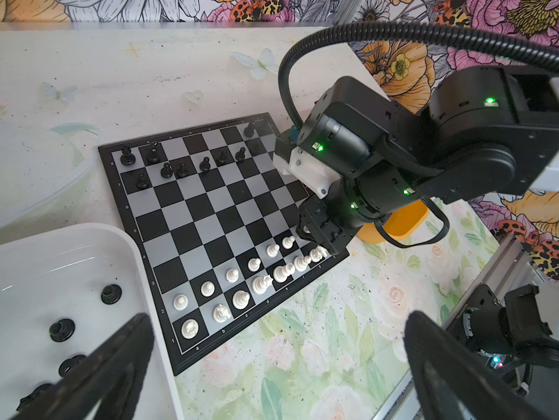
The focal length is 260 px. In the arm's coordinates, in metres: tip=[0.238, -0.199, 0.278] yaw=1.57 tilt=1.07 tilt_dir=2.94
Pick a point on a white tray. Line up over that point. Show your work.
White tray: pixel (20, 270)
Where the gripper would land: (200, 350)
Error right in the picture ≈ -0.188 m
Error up in the picture ≈ 0.065 m
Picture right, in the arm's axes = (cos(yaw), sin(yaw)) = (cos(1.57), sin(1.57)) = (0.001, 1.000)
Picture up, in the arm's axes = (-sin(yaw), cos(yaw)) = (-1.000, 0.001)
Move = error right * picture right + error up * picture up = -0.188 * (0.001, 1.000) + 0.065 * (-1.000, 0.001) = (-0.065, -0.188) m
New position = tip + move = (0.238, -0.199) + (-0.065, -0.188) = (0.173, -0.387) m
Distance to move = sqrt((-0.065)^2 + (-0.188)^2) = 0.199 m
Lined up before moving (within 0.02 m)? 0.199 >= 0.02, so no
